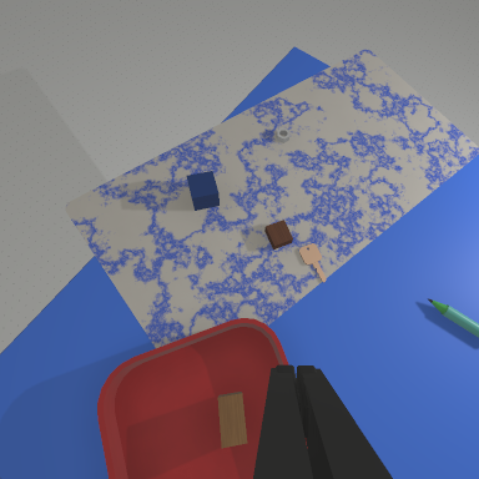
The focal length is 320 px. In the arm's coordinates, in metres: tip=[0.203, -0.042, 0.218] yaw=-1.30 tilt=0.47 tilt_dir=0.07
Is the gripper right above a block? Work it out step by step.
Block: pixel (232, 419)
Spot straight below the gripper: (252, 373)
Offset right in the picture ≈ -0.021 m
Offset up in the picture ≈ -0.042 m
Picture right, in the arm's axes = (cos(yaw), sin(yaw)) = (cos(-1.30), sin(-1.30)) = (0.267, -0.964)
Picture up, in the arm's axes = (-sin(yaw), cos(yaw)) = (0.964, 0.267)
Move = offset right × picture right + offset up × picture up = -0.021 × (0.267, -0.964) + (-0.042) × (0.964, 0.267) = (-0.046, 0.009) m
Goal = tip + move = (0.203, -0.042) + (-0.046, 0.009) = (0.157, -0.033) m
Length of the move = √((-0.046)² + 0.009²) = 0.047 m
Lined up (within 0.02 m)? 0.047 ≥ 0.02, so no
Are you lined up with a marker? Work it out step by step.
Marker: pixel (464, 322)
Spot straight below the gripper: (252, 373)
Offset right in the picture ≈ 0.269 m
Offset up in the picture ≈ 0.063 m
Picture right, in the arm's axes = (cos(yaw), sin(yaw)) = (cos(-1.30), sin(-1.30)) = (0.267, -0.964)
Picture up, in the arm's axes = (-sin(yaw), cos(yaw)) = (0.964, 0.267)
Move = offset right × picture right + offset up × picture up = 0.269 × (0.267, -0.964) + 0.063 × (0.964, 0.267) = (0.133, -0.242) m
Goal = tip + move = (0.203, -0.042) + (0.133, -0.242) = (0.336, -0.284) m
Length of the move = √(0.133² + (-0.242)²) = 0.276 m
Lined up (within 0.02 m)? 0.276 ≥ 0.02, so no
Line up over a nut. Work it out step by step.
Nut: pixel (282, 137)
Spot straight below the gripper: (252, 373)
Offset right in the picture ≈ 0.033 m
Offset up in the picture ≈ 0.334 m
Picture right, in the arm's axes = (cos(yaw), sin(yaw)) = (cos(-1.30), sin(-1.30)) = (0.267, -0.964)
Picture up, in the arm's axes = (-sin(yaw), cos(yaw)) = (0.964, 0.267)
Move = offset right × picture right + offset up × picture up = 0.033 × (0.267, -0.964) + 0.334 × (0.964, 0.267) = (0.331, 0.057) m
Goal = tip + move = (0.203, -0.042) + (0.331, 0.057) = (0.534, 0.015) m
Length of the move = √(0.331² + 0.057²) = 0.336 m
Lined up already (within 0.02 m)? 0.336 ≥ 0.02, so no
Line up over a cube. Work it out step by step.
Cube: pixel (203, 190)
Spot straight below the gripper: (252, 373)
Offset right in the picture ≈ -0.073 m
Offset up in the picture ≈ 0.219 m
Picture right, in the arm's axes = (cos(yaw), sin(yaw)) = (cos(-1.30), sin(-1.30)) = (0.267, -0.964)
Picture up, in the arm's axes = (-sin(yaw), cos(yaw)) = (0.964, 0.267)
Move = offset right × picture right + offset up × picture up = -0.073 × (0.267, -0.964) + 0.219 × (0.964, 0.267) = (0.192, 0.129) m
Goal = tip + move = (0.203, -0.042) + (0.192, 0.129) = (0.395, 0.087) m
Length of the move = √(0.192² + 0.129²) = 0.231 m
Lined up already (within 0.02 m)? 0.231 ≥ 0.02, so no
